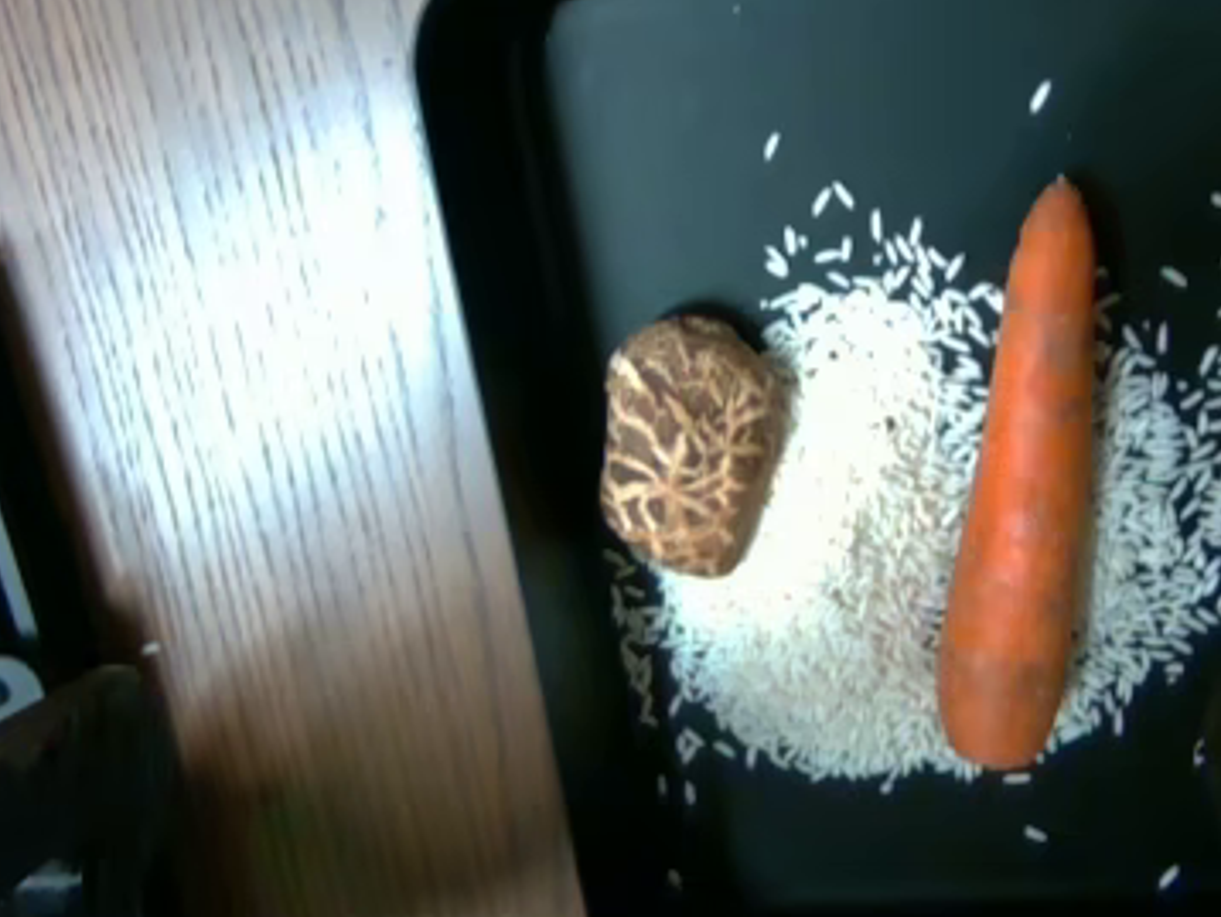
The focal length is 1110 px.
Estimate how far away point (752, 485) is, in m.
0.258
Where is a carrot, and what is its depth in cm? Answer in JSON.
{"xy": [1011, 594], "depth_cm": 24.9}
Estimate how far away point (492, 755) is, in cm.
31.5
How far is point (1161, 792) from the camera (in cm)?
28.4
